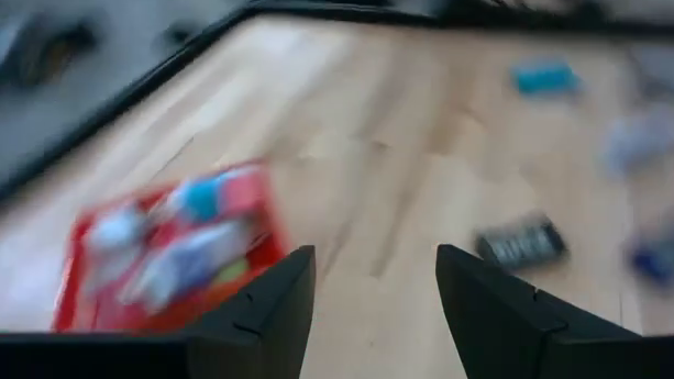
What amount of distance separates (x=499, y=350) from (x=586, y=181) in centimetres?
32.7

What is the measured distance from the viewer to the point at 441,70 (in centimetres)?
48.1

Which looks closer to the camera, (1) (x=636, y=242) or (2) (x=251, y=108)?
(1) (x=636, y=242)

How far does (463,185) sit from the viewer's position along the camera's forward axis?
1.111 feet

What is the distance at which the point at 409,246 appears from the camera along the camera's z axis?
0.979 ft

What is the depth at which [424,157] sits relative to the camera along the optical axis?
0.369 metres

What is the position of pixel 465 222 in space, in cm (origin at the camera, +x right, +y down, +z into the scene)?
(11.3, 2.9, 30.9)

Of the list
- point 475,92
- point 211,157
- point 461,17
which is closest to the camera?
point 211,157

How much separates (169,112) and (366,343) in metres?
0.391

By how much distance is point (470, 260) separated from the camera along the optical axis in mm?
91

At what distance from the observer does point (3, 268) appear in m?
0.323

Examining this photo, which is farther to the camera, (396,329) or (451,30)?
(451,30)

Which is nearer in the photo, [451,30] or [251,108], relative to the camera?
[251,108]

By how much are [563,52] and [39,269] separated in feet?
2.140

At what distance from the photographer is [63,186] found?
0.392m

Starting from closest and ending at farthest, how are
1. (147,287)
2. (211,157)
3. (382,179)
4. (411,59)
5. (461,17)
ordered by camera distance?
(147,287) → (382,179) → (211,157) → (411,59) → (461,17)

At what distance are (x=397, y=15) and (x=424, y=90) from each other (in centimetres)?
20.2

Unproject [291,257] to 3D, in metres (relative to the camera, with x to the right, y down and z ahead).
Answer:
(-0.012, 0.018, 0.094)

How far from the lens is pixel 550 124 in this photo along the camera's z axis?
384 mm

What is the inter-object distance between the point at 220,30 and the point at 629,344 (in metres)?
0.679

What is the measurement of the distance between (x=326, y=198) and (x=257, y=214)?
89mm

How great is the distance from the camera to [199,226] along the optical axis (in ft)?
0.857

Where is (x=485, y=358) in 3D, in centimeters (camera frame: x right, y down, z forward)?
(3.2, 3.7, 7.6)
